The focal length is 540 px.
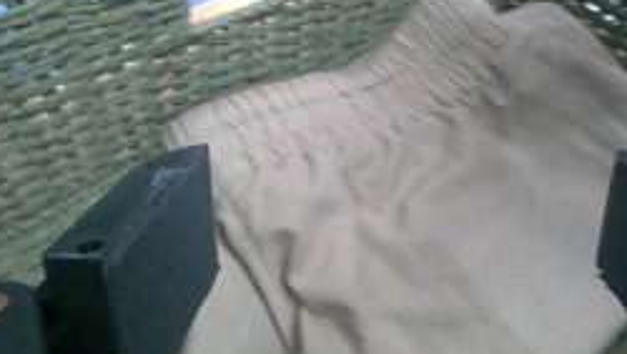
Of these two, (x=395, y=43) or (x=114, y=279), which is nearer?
(x=114, y=279)

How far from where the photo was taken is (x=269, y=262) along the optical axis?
0.202 meters

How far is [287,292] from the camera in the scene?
205 mm

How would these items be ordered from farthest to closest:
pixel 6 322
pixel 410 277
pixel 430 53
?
pixel 430 53 > pixel 410 277 > pixel 6 322

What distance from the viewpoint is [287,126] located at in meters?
0.238

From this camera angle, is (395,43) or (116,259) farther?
(395,43)

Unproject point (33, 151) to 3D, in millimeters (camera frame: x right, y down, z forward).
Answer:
(-112, -10, 228)

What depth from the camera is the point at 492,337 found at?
215 millimetres

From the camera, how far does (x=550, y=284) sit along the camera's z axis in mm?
230

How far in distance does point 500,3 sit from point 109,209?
34.9cm

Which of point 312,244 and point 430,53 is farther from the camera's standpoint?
point 430,53

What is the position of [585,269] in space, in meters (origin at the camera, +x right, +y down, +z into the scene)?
(0.124, 0.042, 0.239)

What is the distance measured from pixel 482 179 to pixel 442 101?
0.045m

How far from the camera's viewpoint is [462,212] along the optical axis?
23.7 centimetres

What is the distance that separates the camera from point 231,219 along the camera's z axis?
0.673 feet

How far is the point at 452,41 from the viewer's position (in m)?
0.270

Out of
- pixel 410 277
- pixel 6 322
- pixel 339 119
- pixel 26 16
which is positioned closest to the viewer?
pixel 6 322

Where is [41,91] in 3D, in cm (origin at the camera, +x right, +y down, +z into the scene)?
(-10.0, -3.2, 20.8)

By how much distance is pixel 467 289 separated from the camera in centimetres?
22.2

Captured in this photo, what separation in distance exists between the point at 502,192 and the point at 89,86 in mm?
185

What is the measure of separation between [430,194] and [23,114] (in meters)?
0.166

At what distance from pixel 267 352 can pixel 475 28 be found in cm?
18.2

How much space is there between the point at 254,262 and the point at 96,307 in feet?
0.433
